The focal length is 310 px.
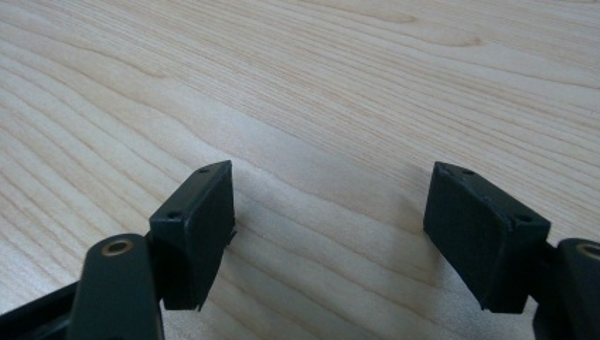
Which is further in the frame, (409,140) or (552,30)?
(552,30)

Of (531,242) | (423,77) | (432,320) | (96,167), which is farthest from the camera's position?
(423,77)

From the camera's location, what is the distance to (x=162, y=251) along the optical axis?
0.064 m

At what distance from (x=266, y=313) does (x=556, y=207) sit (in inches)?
4.25

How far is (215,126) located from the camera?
0.420ft

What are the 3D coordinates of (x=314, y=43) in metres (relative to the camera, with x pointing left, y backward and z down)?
(-0.008, -0.152, -0.062)

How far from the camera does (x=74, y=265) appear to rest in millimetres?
102

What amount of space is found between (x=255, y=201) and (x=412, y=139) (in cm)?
6.7

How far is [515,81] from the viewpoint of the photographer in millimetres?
138

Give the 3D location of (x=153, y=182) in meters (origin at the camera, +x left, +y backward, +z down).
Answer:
(0.055, -0.116, 0.005)

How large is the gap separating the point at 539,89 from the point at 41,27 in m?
0.246

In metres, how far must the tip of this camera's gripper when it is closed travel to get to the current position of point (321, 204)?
0.006

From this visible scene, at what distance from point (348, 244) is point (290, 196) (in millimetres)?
27

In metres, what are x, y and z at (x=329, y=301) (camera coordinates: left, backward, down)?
(-0.009, -0.096, 0.041)

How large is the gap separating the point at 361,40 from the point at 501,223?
0.117 metres

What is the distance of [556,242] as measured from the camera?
4.14 inches

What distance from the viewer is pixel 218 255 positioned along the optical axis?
8.0 cm

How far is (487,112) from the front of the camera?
0.130m

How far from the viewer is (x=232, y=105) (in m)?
0.133

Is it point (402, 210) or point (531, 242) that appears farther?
point (402, 210)

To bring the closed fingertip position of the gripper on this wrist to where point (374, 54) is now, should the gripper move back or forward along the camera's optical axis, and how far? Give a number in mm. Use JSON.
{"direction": "forward", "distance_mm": 35}

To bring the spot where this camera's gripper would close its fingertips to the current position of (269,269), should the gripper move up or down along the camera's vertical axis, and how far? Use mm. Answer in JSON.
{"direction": "down", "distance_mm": 26}

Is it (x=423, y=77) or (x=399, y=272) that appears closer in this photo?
(x=399, y=272)

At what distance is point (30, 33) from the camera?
0.520ft

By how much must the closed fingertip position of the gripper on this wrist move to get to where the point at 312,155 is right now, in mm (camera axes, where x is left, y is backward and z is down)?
(4, -9, -12)

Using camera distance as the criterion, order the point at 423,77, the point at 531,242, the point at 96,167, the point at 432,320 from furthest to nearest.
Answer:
the point at 423,77 → the point at 96,167 → the point at 432,320 → the point at 531,242

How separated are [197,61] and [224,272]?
10.0 cm
